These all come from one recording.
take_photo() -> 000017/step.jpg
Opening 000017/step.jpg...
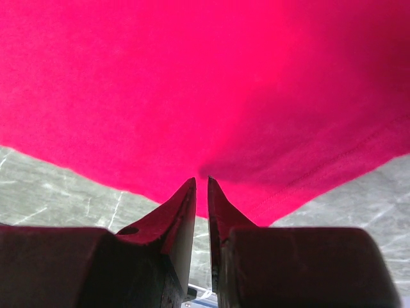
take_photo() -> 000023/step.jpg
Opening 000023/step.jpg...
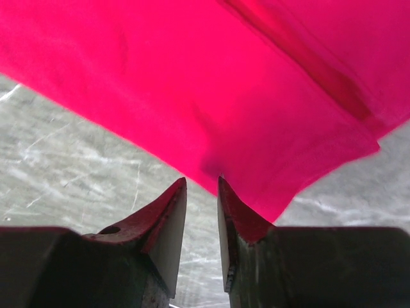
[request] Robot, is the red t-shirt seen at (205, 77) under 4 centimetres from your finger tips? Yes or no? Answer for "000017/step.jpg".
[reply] no
